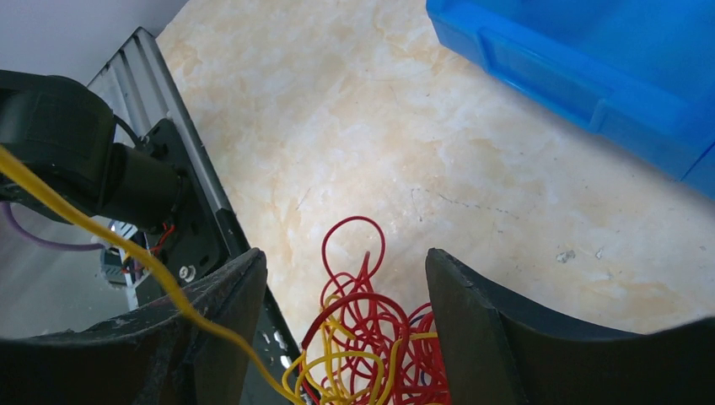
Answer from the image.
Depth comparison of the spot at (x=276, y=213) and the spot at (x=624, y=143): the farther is the spot at (x=276, y=213).
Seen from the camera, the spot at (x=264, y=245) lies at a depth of 29 centimeters.
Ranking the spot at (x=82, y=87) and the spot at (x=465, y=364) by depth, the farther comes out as the spot at (x=82, y=87).
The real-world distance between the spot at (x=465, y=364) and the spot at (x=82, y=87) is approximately 31 centimeters.
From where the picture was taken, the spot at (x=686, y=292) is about 16 centimeters away.
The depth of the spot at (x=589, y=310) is 18 centimeters.
